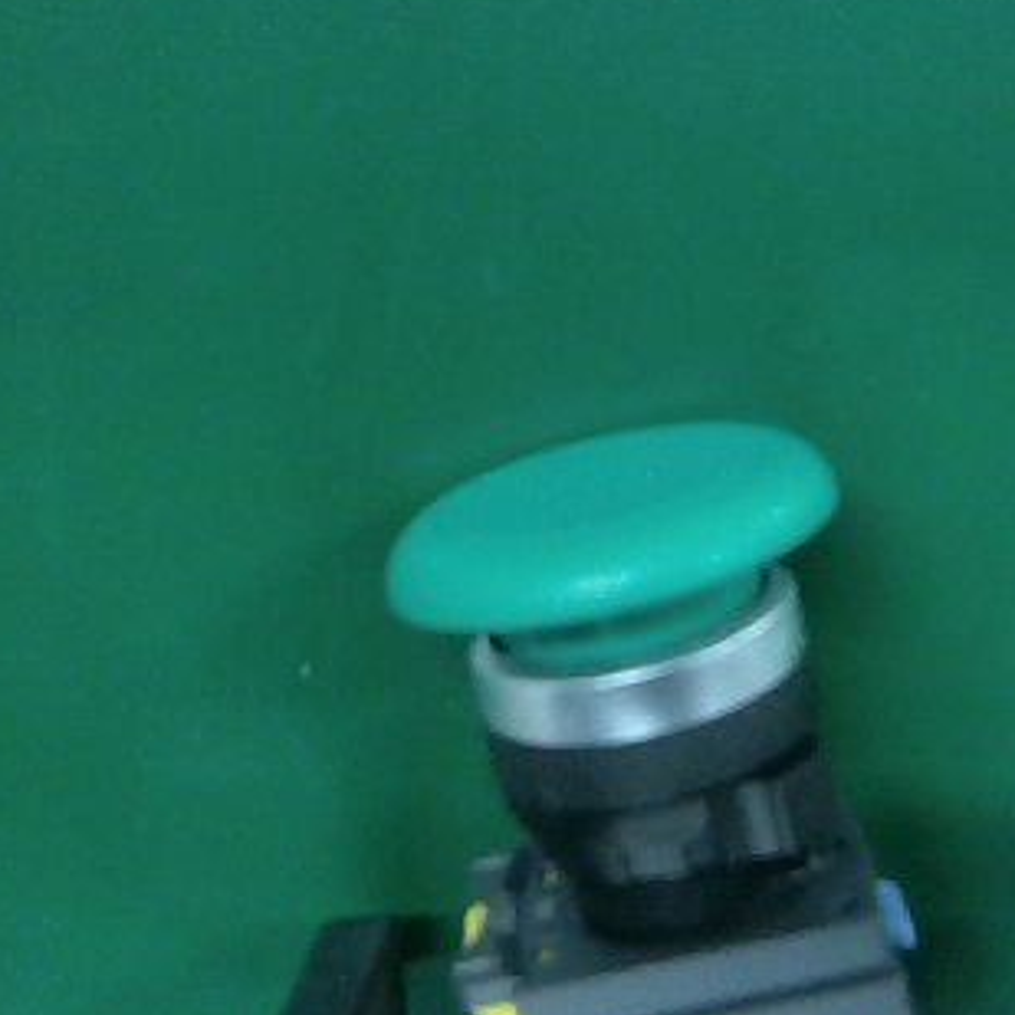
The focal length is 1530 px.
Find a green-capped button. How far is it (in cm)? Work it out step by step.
Position in the image: (599, 553)
Endpoints: (391, 604), (837, 493)
Span in pixels = √((837 - 391)² + (604 - 493)²) = 460 px
True span ≈ 4.1 cm
Distance = focal length × true span / span in pixels = 1530 × 4.1 / 460 = 13.6 cm
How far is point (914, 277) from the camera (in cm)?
14.0
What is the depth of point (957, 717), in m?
0.147
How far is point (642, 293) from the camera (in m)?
0.140
